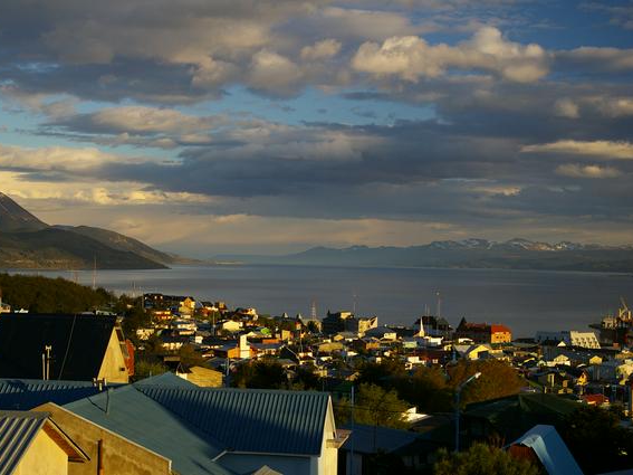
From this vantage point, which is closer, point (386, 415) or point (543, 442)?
point (543, 442)

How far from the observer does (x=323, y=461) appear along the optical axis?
59.2 feet

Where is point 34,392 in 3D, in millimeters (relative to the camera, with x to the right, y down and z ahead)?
(-5930, 3260, 18900)

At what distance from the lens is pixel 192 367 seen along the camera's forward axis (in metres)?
49.1

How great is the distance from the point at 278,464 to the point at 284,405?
1332mm

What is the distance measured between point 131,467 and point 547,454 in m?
10.3

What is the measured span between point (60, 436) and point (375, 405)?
1994 centimetres

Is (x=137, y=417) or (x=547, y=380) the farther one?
(x=547, y=380)

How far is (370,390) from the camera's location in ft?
107

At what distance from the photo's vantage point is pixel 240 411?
18717mm

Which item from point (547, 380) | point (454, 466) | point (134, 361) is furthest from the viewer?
point (547, 380)

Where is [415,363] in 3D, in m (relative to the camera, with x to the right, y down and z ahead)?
(7.54, 9.58, 68.65)

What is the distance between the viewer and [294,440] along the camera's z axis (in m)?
17.9

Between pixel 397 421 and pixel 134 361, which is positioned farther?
pixel 134 361

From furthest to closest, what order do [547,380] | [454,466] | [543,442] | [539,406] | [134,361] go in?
[547,380] > [134,361] > [539,406] > [543,442] > [454,466]

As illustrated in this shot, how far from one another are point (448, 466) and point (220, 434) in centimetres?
470

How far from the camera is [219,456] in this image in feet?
56.5

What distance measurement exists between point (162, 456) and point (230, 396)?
175 inches

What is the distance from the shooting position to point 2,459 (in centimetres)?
1145

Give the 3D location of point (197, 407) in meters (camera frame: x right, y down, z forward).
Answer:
(-2.51, 3.56, 18.94)

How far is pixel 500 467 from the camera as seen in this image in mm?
16164

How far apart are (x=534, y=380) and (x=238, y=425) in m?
48.2

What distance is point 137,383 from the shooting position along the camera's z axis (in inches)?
783
